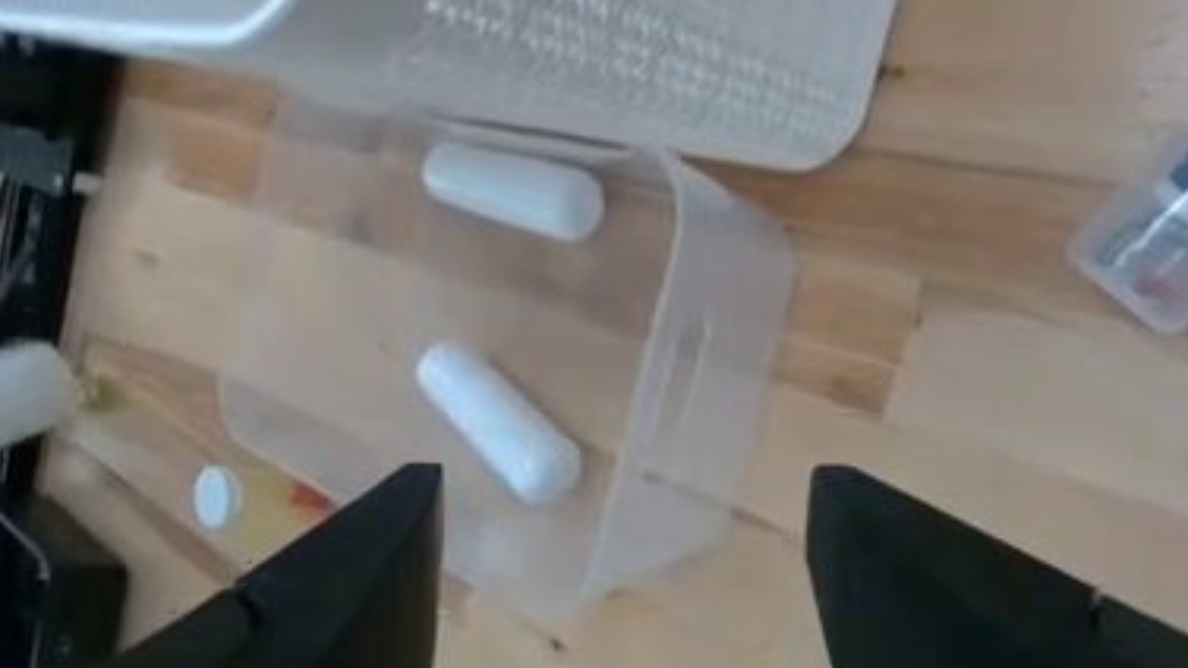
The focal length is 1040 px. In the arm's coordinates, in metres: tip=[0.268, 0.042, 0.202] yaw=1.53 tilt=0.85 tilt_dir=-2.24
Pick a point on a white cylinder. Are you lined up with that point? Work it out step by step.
White cylinder: at (499, 420)
Where the gripper would land if it went straight down: (1134, 466)
Error right in the picture ≈ -0.201 m
Error up in the picture ≈ 0.013 m
Picture right, in the arm's axes = (cos(yaw), sin(yaw)) = (cos(1.53), sin(1.53)) = (0.041, 0.999)
Picture up, in the arm's axes = (-sin(yaw), cos(yaw)) = (-0.999, 0.041)
Move = error right * picture right + error up * picture up = -0.201 * (0.041, 0.999) + 0.013 * (-0.999, 0.041) = (-0.021, -0.200) m
Target = tip + move = (0.268, 0.042) + (-0.021, -0.200) = (0.247, -0.158) m
Distance to move = sqrt((-0.021)^2 + (-0.200)^2) = 0.201 m
Lined up (within 0.02 m)? 0.201 >= 0.02, so no
